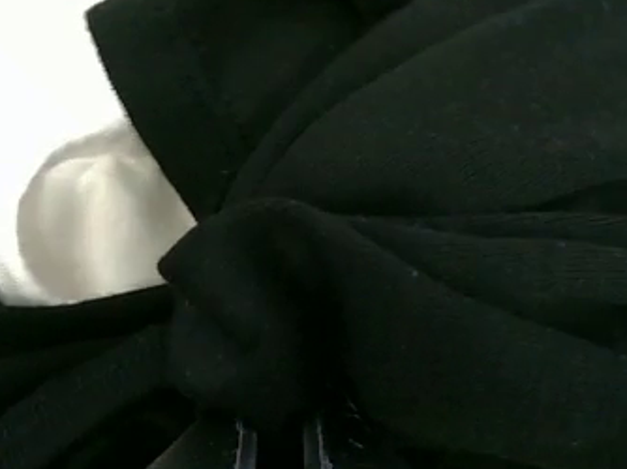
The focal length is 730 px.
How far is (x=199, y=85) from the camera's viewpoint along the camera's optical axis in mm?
145

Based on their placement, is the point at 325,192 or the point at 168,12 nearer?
the point at 325,192

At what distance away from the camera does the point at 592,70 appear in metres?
0.129

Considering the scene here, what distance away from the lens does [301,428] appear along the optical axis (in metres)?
0.102

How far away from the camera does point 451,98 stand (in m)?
0.124

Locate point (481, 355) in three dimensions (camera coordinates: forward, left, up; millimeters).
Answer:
(96, -22, -16)

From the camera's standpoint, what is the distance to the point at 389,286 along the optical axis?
0.098 metres

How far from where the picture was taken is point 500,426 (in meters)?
0.095

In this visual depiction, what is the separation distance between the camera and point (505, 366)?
0.096m

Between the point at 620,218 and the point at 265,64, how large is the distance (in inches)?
2.93

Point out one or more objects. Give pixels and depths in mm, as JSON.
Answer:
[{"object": "black garment", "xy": [504, 171], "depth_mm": 116}]

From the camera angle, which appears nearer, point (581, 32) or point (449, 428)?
point (449, 428)

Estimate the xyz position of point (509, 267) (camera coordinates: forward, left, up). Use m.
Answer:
(0.105, -0.028, -0.005)

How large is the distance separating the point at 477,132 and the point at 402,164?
0.014 meters

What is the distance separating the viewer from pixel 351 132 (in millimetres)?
122

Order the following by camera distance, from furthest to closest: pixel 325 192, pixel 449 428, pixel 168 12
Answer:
pixel 168 12, pixel 325 192, pixel 449 428

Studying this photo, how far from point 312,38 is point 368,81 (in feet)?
0.081
